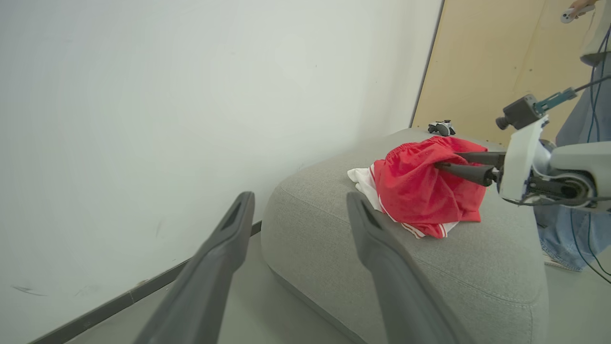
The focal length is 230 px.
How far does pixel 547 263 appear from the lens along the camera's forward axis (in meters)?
0.898

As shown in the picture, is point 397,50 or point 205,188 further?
point 397,50

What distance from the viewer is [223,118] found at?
0.658 meters

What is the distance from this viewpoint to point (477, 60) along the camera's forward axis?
5.375 feet

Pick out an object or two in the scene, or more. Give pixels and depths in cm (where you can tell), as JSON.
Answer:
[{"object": "person", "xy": [567, 234]}, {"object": "tan wooden panel", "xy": [486, 61], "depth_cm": 161.2}]

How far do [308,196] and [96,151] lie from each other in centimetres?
45.1

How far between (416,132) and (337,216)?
81.1 cm

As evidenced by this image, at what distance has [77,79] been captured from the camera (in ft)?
1.315

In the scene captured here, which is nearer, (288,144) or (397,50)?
(288,144)

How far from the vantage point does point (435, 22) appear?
1738 mm

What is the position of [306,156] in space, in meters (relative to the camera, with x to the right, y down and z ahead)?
(0.001, -0.048, 1.027)

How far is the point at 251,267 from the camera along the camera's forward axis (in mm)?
753

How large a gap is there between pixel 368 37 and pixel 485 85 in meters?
1.159

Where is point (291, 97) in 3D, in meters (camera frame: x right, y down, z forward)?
(-0.051, -0.253, 0.836)

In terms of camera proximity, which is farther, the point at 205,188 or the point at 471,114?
the point at 471,114

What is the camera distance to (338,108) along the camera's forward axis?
1097 mm

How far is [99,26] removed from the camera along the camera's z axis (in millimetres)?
398

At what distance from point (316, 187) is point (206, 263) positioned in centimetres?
48.7
